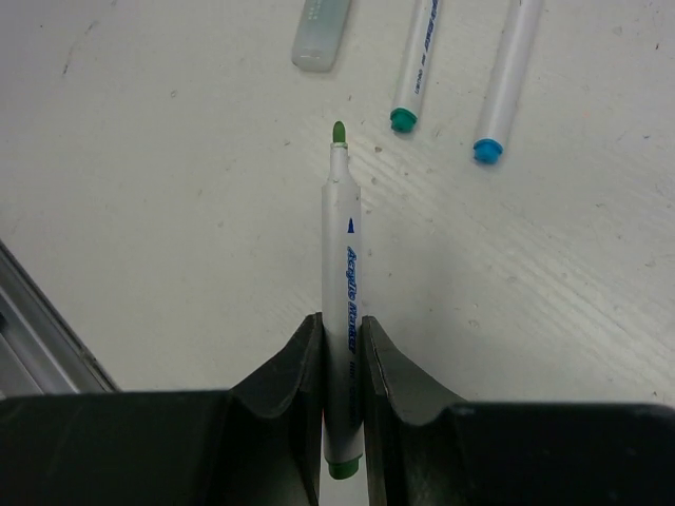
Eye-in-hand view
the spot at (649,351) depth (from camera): 160 millimeters
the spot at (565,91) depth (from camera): 183 millimeters
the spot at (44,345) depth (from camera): 245 millimeters
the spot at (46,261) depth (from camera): 258 millimeters
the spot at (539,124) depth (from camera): 184 millimeters
